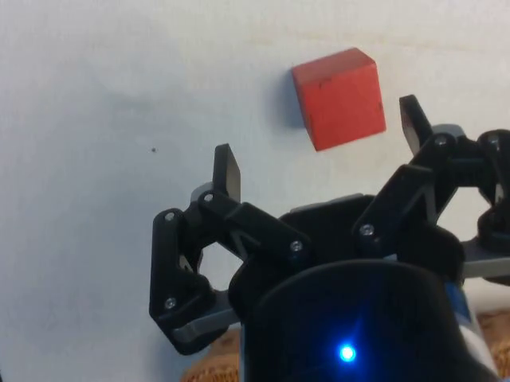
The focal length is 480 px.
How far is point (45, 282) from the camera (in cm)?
42.5
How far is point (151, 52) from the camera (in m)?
0.343
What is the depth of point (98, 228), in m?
0.404
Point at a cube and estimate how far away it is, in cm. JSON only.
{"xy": [337, 85], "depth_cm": 31.3}
